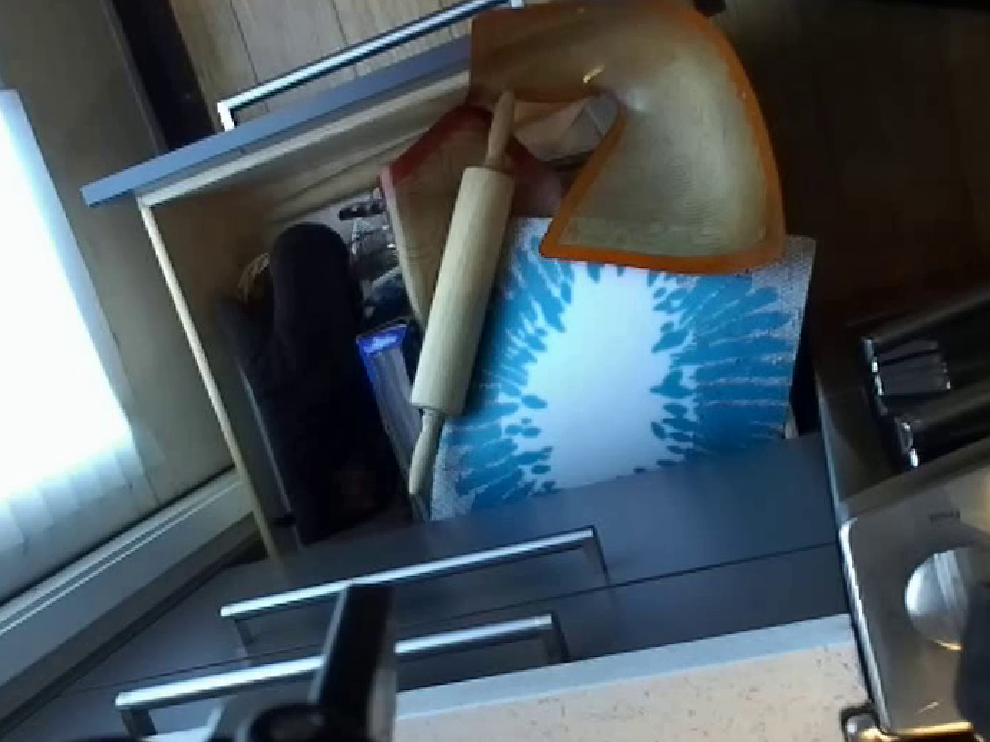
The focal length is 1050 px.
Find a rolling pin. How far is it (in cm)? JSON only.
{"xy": [464, 284], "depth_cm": 114.6}
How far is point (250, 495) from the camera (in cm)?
120.7
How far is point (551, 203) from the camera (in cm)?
117.0
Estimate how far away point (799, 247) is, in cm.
101.3
